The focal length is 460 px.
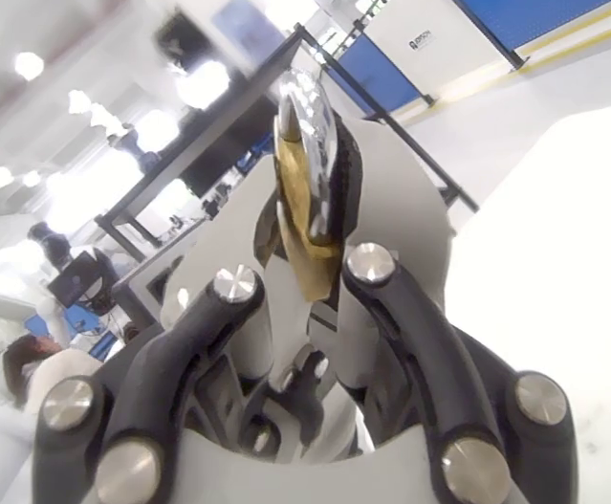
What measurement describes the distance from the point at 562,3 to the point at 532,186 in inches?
98.27

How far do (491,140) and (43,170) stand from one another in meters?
5.294

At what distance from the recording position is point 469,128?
3.105 metres

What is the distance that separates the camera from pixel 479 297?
540 mm

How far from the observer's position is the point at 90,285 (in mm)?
2615

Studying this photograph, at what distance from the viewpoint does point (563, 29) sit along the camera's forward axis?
257.7cm

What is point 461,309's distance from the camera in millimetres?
556

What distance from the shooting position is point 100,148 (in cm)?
559.9

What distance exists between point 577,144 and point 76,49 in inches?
207.22

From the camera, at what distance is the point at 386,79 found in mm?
4373

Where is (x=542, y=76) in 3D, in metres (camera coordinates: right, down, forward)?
(1.453, -1.047, 2.589)

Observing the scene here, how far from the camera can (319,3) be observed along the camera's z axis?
16.926 feet

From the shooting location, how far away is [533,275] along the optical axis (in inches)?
19.31

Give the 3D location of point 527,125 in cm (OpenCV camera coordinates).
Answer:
(121.0, -67.2, 236.2)

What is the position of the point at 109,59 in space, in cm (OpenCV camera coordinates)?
(-221.8, -214.1, 492.6)

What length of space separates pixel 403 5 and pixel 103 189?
421.5 centimetres
